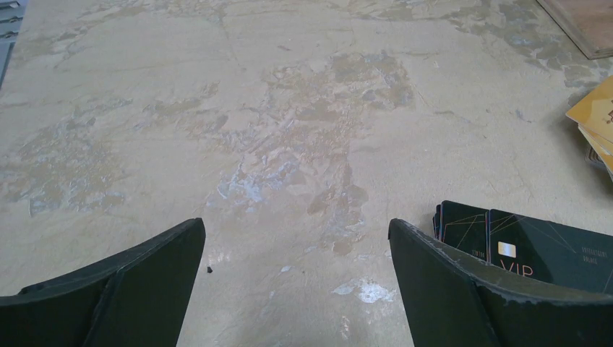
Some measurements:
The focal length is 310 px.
right or left: where does the orange-gold card located at <590, 112> have to go to get to the black card located at <463, 217>? Answer: Left
The black card located at <463, 217> doesn't move. Which direction in the frame, up or down, does the orange-gold card located at <590, 112> have to travel to reach it? Answer: Down
